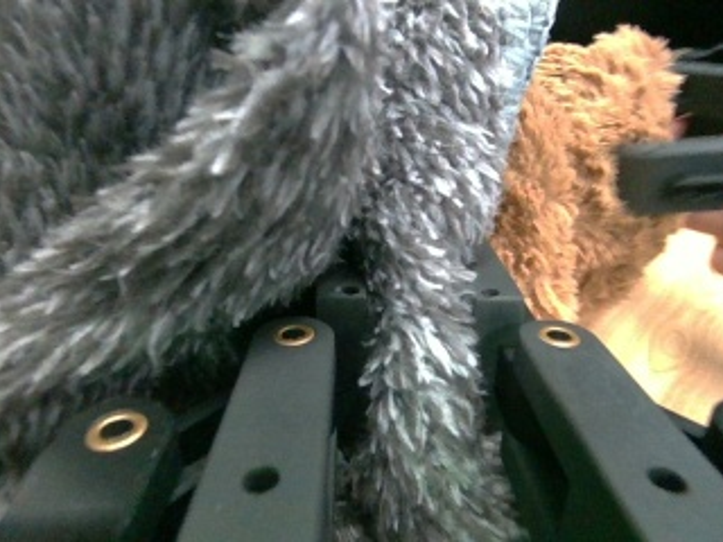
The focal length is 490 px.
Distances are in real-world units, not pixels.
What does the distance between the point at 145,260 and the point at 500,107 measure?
0.218ft

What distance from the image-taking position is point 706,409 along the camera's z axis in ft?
0.777

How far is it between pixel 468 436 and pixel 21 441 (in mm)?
68

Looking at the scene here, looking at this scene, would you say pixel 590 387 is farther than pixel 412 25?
No

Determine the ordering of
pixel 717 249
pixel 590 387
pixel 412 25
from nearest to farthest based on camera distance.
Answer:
pixel 590 387, pixel 412 25, pixel 717 249

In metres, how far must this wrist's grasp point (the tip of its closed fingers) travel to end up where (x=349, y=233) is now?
0.021

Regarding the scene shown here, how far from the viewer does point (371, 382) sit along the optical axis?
0.080m

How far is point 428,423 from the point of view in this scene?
73 millimetres

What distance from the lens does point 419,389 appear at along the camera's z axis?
7.4 centimetres

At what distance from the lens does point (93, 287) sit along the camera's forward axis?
0.069 meters

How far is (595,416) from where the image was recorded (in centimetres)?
5.7

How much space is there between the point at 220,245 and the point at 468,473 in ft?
0.164

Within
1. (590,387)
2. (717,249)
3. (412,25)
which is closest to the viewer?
(590,387)

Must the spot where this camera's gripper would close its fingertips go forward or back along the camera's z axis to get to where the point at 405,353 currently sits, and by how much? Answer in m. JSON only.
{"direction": "back", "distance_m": 0.031}

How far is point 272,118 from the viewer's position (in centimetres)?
6.6

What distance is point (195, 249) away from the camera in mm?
70

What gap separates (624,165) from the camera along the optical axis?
0.570 feet

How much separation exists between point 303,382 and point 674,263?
334 mm

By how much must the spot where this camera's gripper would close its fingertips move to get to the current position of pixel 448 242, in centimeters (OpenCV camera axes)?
(0.9, 0.0, -2.3)

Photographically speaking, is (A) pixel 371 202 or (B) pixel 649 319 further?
(B) pixel 649 319

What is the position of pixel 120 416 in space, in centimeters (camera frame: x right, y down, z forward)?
(-3.0, 1.8, 6.1)

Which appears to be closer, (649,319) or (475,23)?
(475,23)

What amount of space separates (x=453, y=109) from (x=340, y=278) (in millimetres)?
36

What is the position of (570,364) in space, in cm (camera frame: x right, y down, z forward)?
(2.9, 1.3, 6.7)

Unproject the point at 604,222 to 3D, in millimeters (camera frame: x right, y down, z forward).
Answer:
(96, -19, 192)

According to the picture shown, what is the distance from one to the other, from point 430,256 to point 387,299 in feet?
0.033

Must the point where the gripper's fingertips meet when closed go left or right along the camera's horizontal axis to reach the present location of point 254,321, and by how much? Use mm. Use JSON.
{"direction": "left", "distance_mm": 24}
